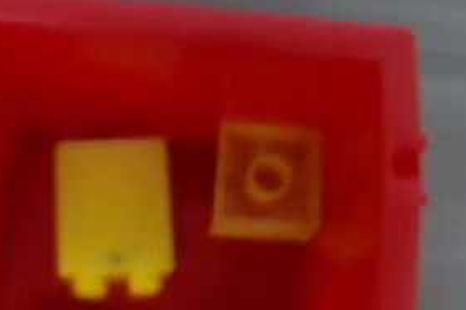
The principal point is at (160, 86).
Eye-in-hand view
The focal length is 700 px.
Could you estimate the x, y, z coordinates of the yellow legos relative to the camera? I'd like them in millimetres, and the axes are x right, y down, z forward.
Answer: (-7, 38, 189)
